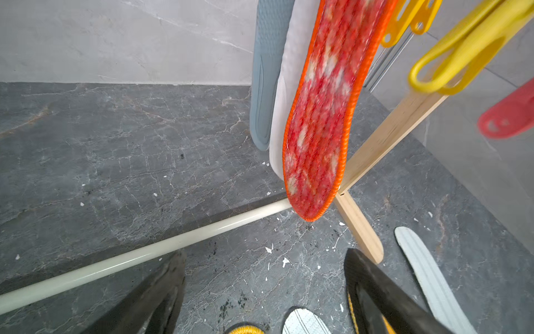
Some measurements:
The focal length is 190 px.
Are the robot's fingers to the left of the white insole at (281, 115)?
A. Yes B. No
A. Yes
Quick check: is the red-white mottled insole at (320, 115) within 0.051m of the fingertips on the gripper, as the crow flies?
A. Yes B. No
B. No
Does pushing the gripper 0.2m ahead make its fingertips overshoot the white insole at (281, 115)?
A. Yes B. No
A. Yes
